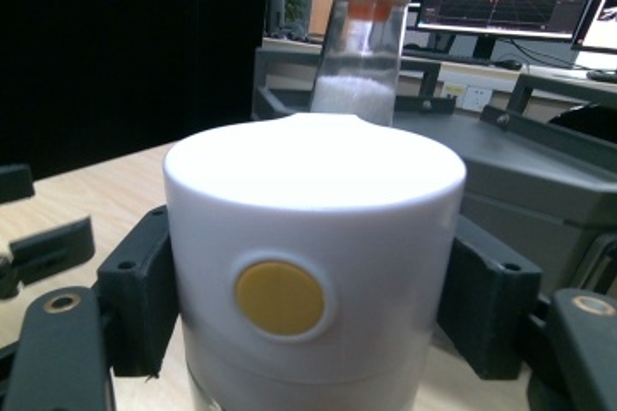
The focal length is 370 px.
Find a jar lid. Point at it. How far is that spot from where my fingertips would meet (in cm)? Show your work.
Where the fingertips would meet: pixel (295, 227), depth ≈ 11.2 cm
Jar lid: pixel (316, 213), depth ≈ 5.7 cm
Ahead = object depth - fingertip depth = 5.7 - 11.2 = -5.5 cm
Right of the fingertips ≈ -0.1 cm
Down from the fingertips ≈ -0.5 cm
Total distance = sqrt(ahead^2 + right^2 + down^2) = sqrt((-5.5)^2 + (-0.1)^2 + (-0.5)^2) = 5.5 cm
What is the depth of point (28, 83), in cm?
113.8
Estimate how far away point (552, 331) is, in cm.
6.3
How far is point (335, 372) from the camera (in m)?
0.069
